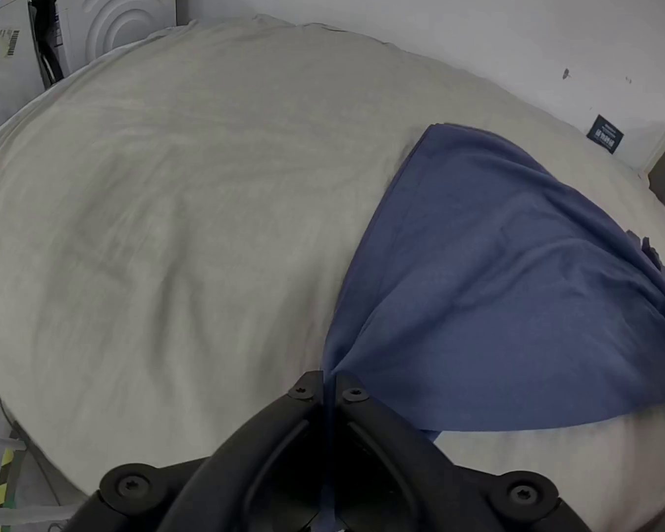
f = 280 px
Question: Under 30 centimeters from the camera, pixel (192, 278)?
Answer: yes

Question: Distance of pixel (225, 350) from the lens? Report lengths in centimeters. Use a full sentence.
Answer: The camera sees pixel (225, 350) at a depth of 15.2 centimeters.

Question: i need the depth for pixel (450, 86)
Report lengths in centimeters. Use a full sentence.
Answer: The distance between the lens and pixel (450, 86) is 51.4 centimeters.

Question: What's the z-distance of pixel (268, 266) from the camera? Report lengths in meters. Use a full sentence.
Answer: Pixel (268, 266) appears at a camera distance of 0.187 meters.

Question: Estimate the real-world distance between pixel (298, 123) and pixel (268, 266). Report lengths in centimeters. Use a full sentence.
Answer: The 3D distance between pixel (298, 123) and pixel (268, 266) comes to 19.5 centimeters.

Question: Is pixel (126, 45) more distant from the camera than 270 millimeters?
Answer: yes

